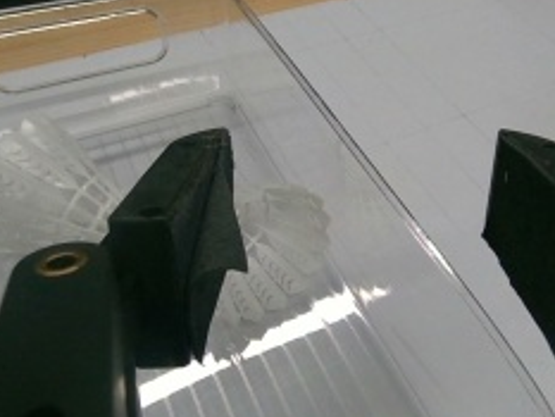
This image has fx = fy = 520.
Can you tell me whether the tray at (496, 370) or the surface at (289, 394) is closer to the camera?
the tray at (496, 370)
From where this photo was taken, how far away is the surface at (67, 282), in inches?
2.9in
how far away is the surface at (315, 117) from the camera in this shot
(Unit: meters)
0.216m
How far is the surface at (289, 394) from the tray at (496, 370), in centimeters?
9.2cm
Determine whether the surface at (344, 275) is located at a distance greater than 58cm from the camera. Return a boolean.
false
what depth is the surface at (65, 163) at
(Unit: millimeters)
220mm
